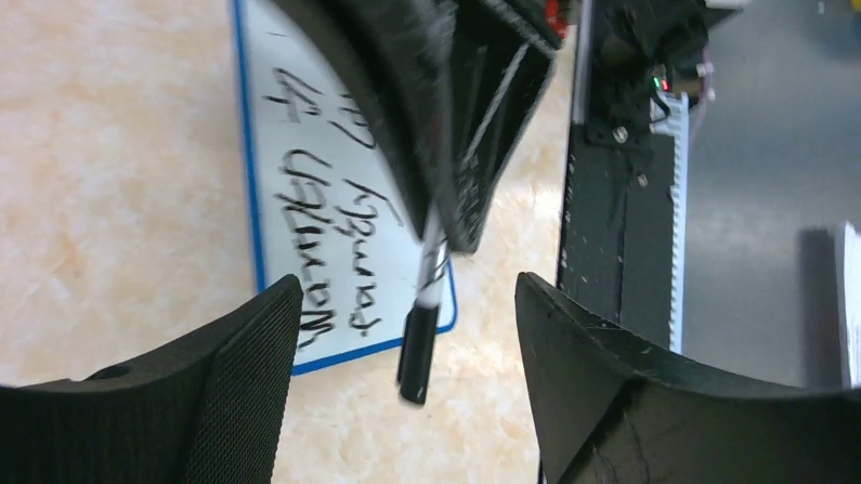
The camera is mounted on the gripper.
Do I correct left or right to get aligned with the board at column 312, row 105?
left
How far must I push the gripper forward so the fingertips line up with the board at column 312, row 105? A rough figure will do.
around 18 centimeters
